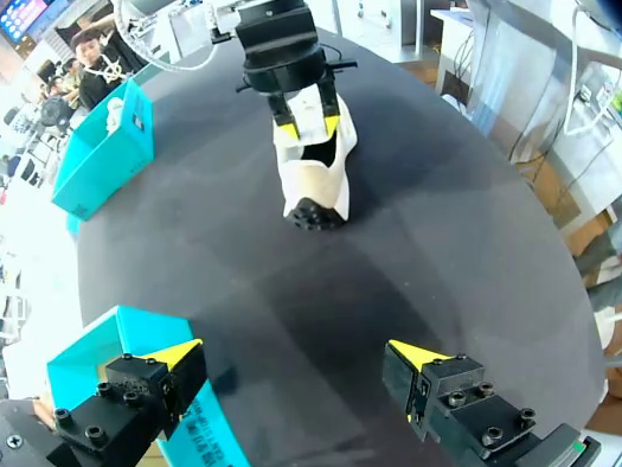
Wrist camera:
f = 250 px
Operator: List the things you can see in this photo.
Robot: White shoe, turquoise boxes, dark table, robot grippers, person, cables
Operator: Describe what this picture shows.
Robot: A robot gripper is open above a dark table with turquoise boxes on it, while another gripper across the table is at a white shoe and a person is visible in the background.
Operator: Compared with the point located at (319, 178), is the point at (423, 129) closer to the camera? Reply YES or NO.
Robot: NO
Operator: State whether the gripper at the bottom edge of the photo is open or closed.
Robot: Open
